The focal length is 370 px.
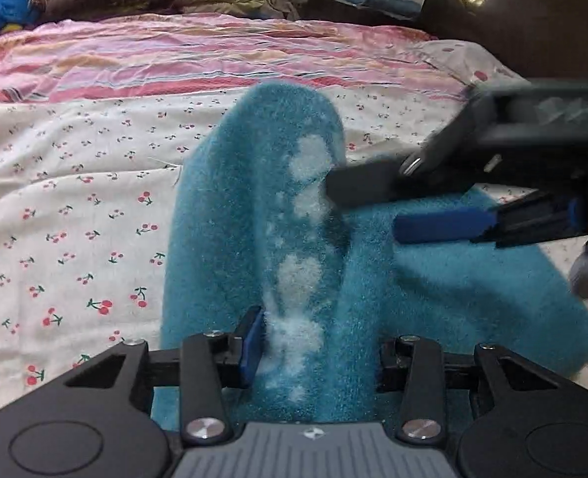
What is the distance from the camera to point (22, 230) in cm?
24.7

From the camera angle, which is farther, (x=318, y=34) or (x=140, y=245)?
(x=318, y=34)

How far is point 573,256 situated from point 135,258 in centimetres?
48.7

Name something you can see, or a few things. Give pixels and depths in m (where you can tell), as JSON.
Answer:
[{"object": "fuzzy blue sweater", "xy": [236, 206]}, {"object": "bed", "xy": [38, 197], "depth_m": 0.273}]

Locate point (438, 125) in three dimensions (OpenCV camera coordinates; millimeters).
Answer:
(255, -202, 598)

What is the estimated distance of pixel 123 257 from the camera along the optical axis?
0.256m

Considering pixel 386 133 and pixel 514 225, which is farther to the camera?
pixel 386 133

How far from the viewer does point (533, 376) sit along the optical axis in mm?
73

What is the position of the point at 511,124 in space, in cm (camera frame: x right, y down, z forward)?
(6.3, -3.3, 8.9)

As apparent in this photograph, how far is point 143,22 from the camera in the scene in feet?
2.615

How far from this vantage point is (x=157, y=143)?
0.380 metres

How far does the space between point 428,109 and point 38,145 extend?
656mm

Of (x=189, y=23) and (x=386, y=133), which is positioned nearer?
(x=386, y=133)

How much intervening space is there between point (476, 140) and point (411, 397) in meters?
0.073

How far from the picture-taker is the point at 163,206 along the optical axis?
0.310 metres

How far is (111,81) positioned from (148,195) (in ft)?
1.018

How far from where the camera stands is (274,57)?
0.678m

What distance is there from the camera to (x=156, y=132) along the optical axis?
398 millimetres
